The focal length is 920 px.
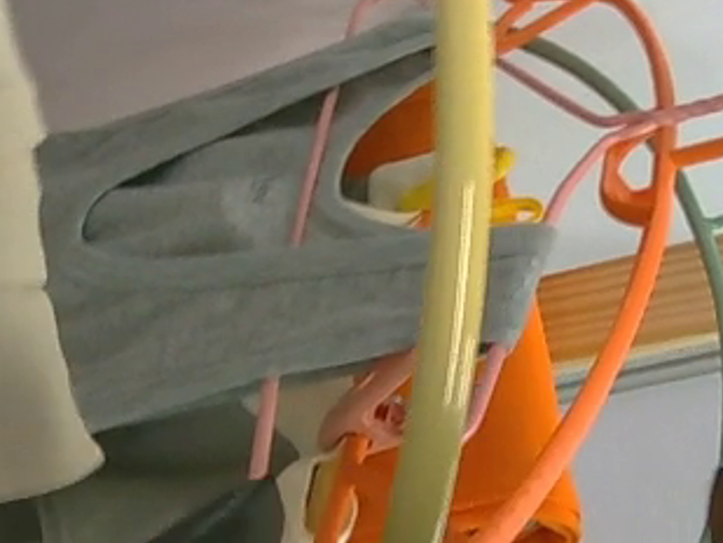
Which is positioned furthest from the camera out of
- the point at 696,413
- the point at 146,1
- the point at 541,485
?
the point at 696,413

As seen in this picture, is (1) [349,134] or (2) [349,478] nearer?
(2) [349,478]

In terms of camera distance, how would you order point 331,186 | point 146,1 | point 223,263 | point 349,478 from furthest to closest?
point 146,1, point 331,186, point 223,263, point 349,478

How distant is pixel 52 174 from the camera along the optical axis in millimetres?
426

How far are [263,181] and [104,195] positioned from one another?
0.07 metres

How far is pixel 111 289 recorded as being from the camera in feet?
1.11

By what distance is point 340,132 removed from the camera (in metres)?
0.38

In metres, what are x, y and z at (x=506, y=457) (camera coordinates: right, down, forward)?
(0.049, 0.063, 0.301)

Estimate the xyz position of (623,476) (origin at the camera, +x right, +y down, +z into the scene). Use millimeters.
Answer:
(311, 243, 1044)

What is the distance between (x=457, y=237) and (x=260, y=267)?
20.5 cm

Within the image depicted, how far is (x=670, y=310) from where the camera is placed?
0.41m

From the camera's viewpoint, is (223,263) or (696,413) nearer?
(223,263)

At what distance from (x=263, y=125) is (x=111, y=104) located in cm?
19.0

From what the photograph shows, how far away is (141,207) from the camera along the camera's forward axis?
1.233ft

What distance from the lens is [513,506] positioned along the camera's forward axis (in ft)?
0.78

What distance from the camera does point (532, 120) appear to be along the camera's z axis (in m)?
0.58

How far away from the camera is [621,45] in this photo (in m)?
0.50

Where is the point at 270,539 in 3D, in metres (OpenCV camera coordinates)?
(-0.013, 0.040, 0.137)

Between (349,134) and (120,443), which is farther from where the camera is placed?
(349,134)

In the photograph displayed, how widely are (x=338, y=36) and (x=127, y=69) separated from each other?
12.0 centimetres

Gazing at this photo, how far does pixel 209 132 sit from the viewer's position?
16.31 inches

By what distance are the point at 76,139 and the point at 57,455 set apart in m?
0.31

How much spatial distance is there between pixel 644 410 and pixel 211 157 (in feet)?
2.60
